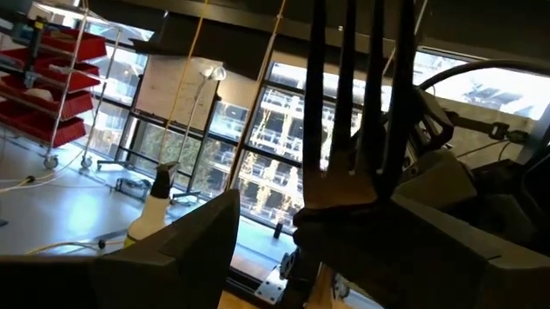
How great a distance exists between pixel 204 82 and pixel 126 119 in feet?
4.023

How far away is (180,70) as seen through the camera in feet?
11.956

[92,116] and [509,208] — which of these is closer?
[509,208]

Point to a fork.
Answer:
(345,128)

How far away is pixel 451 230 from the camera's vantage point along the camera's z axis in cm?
7.1

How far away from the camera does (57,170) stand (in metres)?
3.289

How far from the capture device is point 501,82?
2943 mm

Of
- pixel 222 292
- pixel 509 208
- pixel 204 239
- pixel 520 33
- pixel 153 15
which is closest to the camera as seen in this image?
pixel 204 239

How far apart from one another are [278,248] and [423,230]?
3.275m

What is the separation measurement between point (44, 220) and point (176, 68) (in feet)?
7.349

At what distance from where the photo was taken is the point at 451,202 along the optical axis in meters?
0.138

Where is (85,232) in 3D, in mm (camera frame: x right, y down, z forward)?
(-1553, 638, 2292)

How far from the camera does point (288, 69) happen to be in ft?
11.289

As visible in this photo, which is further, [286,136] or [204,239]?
[286,136]

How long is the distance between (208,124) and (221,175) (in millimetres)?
680

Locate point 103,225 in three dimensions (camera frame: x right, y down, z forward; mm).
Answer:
(-1533, 634, 2506)

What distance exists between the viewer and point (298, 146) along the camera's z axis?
3418mm

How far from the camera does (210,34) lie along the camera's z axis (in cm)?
355.8
